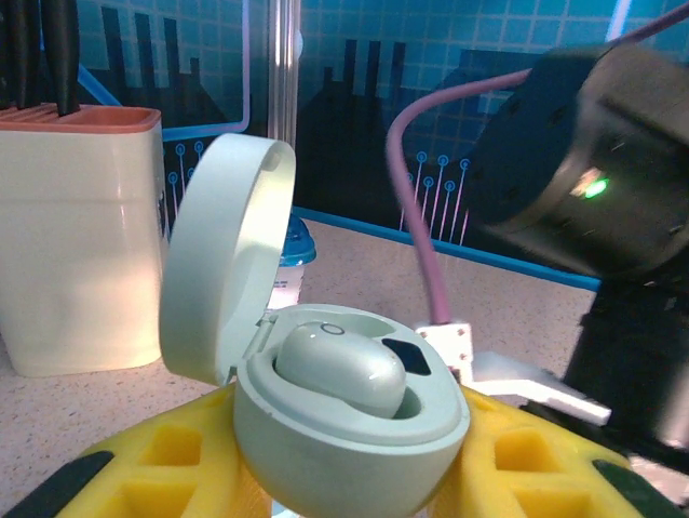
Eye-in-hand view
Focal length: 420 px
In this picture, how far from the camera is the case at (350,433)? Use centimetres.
5.4 cm

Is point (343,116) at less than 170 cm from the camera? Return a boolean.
true

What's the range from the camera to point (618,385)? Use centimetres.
15.7 cm

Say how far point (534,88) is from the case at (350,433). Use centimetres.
14.1 cm

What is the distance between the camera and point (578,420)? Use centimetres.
15.5 cm

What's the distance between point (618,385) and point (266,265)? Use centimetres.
14.2 cm

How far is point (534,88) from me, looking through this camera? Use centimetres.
14.7 cm

